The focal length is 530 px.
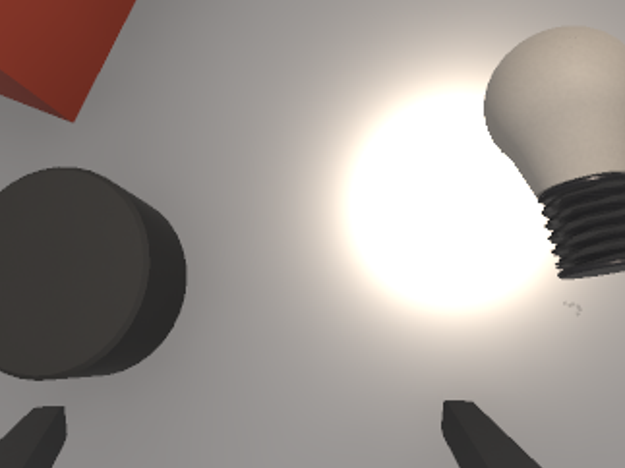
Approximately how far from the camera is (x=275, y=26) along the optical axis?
143mm

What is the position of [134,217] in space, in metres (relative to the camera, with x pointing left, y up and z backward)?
(0.038, 0.003, -0.110)

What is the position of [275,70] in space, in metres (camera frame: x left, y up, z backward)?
(0.010, 0.043, -0.140)

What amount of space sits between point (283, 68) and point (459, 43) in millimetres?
44

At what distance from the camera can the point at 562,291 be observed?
0.392 feet

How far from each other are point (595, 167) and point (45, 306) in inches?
4.36

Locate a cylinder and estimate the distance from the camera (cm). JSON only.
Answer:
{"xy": [68, 277], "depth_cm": 10.9}

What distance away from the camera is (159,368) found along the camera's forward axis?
0.416 ft

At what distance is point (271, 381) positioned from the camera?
4.84 inches

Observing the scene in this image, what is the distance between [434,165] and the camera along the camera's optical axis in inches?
5.08

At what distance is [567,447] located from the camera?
0.11 metres

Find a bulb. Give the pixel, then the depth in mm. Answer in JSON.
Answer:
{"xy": [575, 142], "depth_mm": 101}

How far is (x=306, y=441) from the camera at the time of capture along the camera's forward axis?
0.391 feet

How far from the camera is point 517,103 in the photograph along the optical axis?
0.10m
